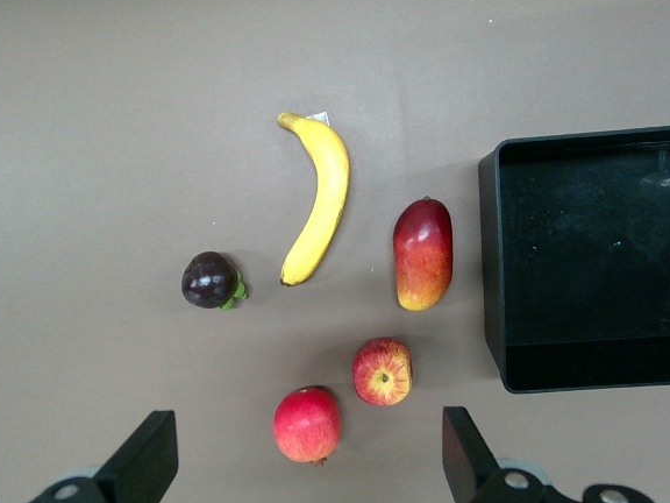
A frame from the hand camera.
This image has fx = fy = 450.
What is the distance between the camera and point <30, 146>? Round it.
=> Depth: 0.53 m.
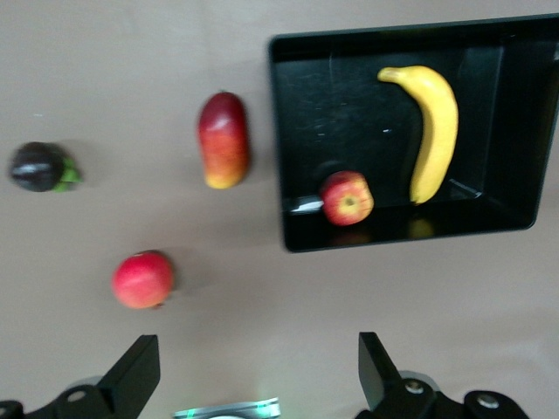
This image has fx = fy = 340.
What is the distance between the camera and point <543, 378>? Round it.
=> Depth: 0.66 m.
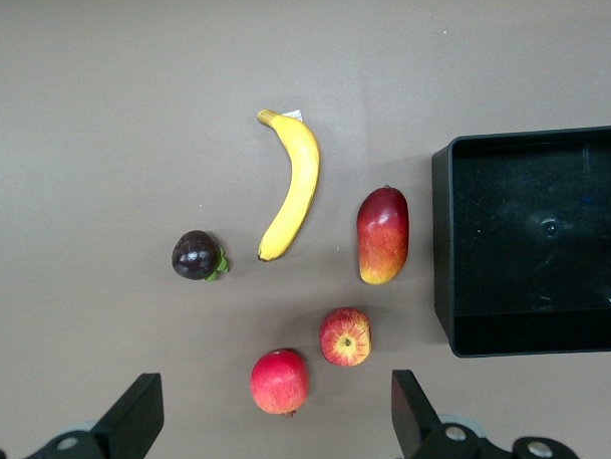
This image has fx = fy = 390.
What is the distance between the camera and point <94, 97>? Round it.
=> Depth: 0.50 m.
